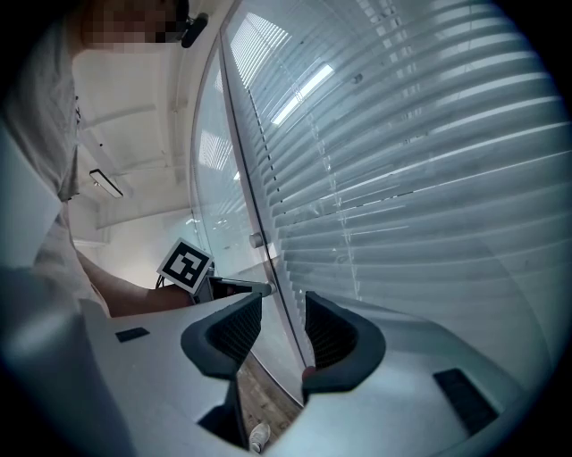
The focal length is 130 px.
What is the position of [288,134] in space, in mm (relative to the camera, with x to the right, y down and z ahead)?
(5, -150, 191)

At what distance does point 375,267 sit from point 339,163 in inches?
5.06

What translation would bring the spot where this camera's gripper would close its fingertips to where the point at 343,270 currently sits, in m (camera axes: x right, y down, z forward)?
(0.086, 0.006, 0.065)

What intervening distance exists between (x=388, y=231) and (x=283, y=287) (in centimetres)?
22.3

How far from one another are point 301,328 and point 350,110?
394 mm

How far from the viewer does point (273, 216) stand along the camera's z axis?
0.872 feet

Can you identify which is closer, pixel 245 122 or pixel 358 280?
pixel 358 280

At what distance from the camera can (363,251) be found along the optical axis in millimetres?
145

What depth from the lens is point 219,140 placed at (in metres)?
0.411

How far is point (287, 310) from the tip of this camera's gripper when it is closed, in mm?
209

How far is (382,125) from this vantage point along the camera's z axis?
0.314 ft

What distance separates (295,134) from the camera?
181 millimetres

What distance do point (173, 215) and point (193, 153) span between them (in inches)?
75.24

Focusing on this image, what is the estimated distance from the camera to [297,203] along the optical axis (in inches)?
8.36

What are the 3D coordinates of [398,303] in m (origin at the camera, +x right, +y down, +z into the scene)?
(0.131, 0.088, 0.117)

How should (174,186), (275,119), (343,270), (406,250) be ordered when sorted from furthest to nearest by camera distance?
(174,186) → (275,119) → (343,270) → (406,250)

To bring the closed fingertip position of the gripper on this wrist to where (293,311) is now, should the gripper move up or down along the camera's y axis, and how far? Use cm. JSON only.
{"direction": "down", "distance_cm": 13.1}

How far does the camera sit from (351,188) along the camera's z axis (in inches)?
5.55

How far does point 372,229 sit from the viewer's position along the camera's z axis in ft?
0.436

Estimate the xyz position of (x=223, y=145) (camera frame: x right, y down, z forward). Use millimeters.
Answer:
(-202, -269, 381)

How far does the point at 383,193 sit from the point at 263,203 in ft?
0.691

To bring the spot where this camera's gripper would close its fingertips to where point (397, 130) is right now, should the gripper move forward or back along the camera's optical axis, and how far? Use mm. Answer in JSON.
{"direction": "back", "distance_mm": 19}

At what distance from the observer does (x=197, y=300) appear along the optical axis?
166 mm

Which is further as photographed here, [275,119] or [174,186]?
[174,186]

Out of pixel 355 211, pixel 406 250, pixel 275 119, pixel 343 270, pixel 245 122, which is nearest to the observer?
pixel 406 250

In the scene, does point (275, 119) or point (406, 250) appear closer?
point (406, 250)

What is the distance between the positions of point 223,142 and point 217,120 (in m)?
0.143
